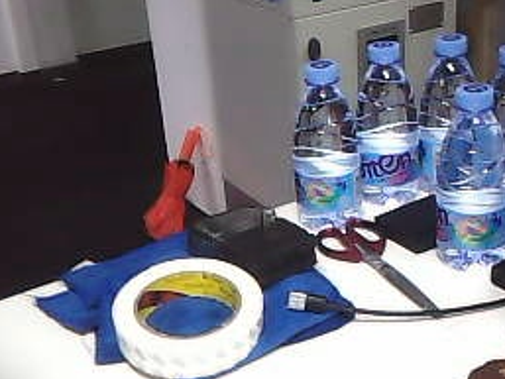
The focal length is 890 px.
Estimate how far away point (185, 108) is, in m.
2.72
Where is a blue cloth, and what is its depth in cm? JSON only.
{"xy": [83, 309], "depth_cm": 78.1}
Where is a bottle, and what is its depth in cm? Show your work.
Location: (472, 175)
Edge pixels: (473, 83), (473, 262)
Span in the image = 262 − 83 = 179 px
Real span ≈ 16.7 cm
Distance from the camera = focal length × real span ÷ span in the image = 890 × 16.7 ÷ 179 = 83.0 cm
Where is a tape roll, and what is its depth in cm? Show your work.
Location: (162, 354)
Edge pixels: (114, 320), (262, 320)
Span in the image = 262 − 114 = 148 px
Real span ≈ 11.3 cm
Distance from the camera = focal length × real span ÷ span in the image = 890 × 11.3 ÷ 148 = 68.0 cm
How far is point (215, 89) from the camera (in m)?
2.52
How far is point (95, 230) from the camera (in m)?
2.79
